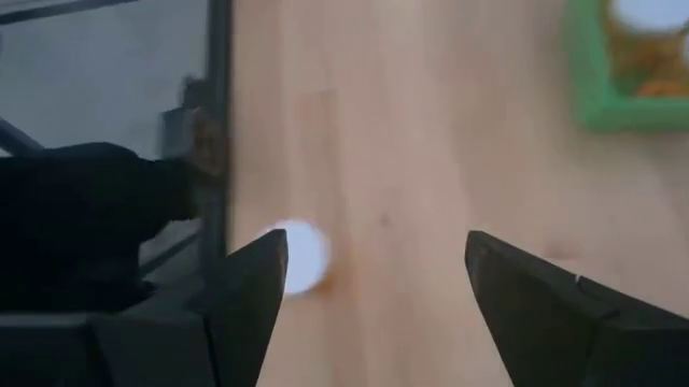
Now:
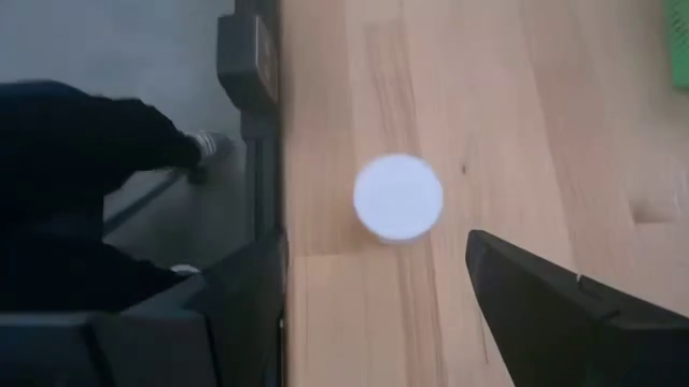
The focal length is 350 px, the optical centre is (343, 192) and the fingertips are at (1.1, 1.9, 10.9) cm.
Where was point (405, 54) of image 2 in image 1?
[334, 121]
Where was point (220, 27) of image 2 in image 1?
[164, 120]
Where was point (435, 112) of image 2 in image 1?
[360, 171]
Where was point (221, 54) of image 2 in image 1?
[164, 142]
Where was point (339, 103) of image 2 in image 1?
[278, 169]
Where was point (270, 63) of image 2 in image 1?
[213, 142]
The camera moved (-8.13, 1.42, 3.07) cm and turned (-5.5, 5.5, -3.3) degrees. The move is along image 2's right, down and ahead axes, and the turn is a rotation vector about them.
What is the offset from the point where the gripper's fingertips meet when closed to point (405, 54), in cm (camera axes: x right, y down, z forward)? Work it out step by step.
Same point in image 1: (334, 121)
Lens distortion: small
Corrected for the turn = (334, 121) rotated by (5.5, -5.5, 3.3) degrees = (305, 83)
Parallax in x = 305 - 405 = -100 px
Pixels from centre = 305 - 343 = -38 px
Depth = (focal length * move right - pixels from centre * move ahead) / parallax = (350 * (-8.13) - (-38) * 3.07) / (-100) = (-2845.5 - (-116.66)) / (-100) = -2728.84 / (-100) = 27.3 cm
Right of the camera ≈ 4.9 cm
Down from the camera ≈ -10.9 cm
From the fingertips = (right, down, depth) - fingertips = (4.9, -10.9, 27.3) - (1.1, 1.9, 10.9) = (3.8, -12.8, 16.4) cm
Would closing now pinch that exact spot? no
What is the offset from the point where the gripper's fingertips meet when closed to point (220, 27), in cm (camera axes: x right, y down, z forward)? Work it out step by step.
Same point in image 1: (164, 120)
Lens distortion: small
Corrected for the turn = (164, 120) rotated by (5.5, -5.5, 3.3) degrees = (119, 67)
Parallax in x = 119 - 220 = -101 px
Pixels from centre = 119 - 343 = -224 px
Depth = (focal length * move right - pixels from centre * move ahead) / parallax = (350 * (-8.13) - (-224) * 3.07) / (-101) = (-2845.5 - (-687.68)) / (-101) = -2157.82 / (-101) = 21.4 cm
Right of the camera = (x - centre x) * depth / focal length = (220 - 343) * 21.4 / 350 = -7.5 cm
Down from the camera = (y - centre y) * depth / focal length = (27 - 192) * 21.4 / 350 = -10.1 cm
From the fingertips = (right, down, depth) - fingertips = (-7.5, -10.1, 21.4) - (1.1, 1.9, 10.9) = (-8.6, -12.0, 10.5) cm
Would closing now pinch that exact spot? no
